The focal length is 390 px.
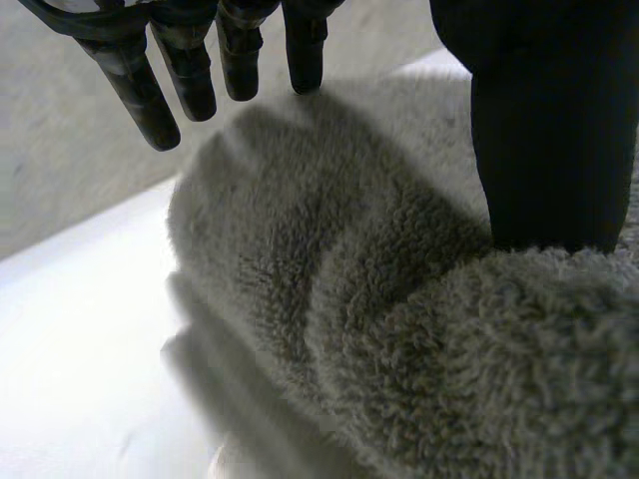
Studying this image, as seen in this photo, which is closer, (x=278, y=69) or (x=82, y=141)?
(x=82, y=141)

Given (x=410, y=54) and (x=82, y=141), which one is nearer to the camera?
(x=82, y=141)

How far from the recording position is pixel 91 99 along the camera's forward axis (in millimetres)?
552

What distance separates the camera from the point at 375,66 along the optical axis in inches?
30.11

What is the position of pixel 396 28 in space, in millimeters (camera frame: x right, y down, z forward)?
(150, -422, 765)

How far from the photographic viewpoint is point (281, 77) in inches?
26.64

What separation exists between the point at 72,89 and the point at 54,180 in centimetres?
13.0

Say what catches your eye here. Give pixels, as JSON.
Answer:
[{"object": "towel", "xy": [350, 329]}]

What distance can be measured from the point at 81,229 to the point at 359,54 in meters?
0.57

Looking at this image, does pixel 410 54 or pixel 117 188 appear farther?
pixel 410 54

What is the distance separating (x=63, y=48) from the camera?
52.2 cm

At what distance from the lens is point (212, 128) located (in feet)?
2.10

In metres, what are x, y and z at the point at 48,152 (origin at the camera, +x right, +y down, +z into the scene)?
(-0.380, -0.127, 0.543)

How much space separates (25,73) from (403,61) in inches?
25.22

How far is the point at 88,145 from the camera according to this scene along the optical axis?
565mm

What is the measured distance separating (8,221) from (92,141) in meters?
0.16

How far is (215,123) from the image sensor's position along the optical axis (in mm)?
641

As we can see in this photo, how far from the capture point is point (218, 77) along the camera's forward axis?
2.059 ft
